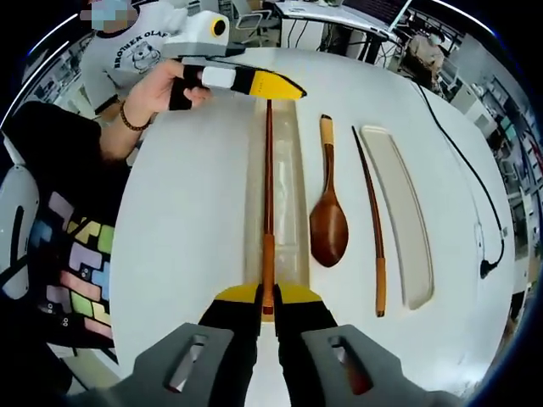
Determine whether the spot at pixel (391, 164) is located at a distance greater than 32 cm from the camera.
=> no
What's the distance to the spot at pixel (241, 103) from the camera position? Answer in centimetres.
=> 22.1 cm
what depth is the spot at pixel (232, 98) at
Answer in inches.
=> 8.9 in
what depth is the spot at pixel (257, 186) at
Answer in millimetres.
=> 172 mm
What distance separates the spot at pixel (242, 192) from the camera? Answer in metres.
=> 0.172 m
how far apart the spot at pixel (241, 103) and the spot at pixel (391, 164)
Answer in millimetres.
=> 218 mm
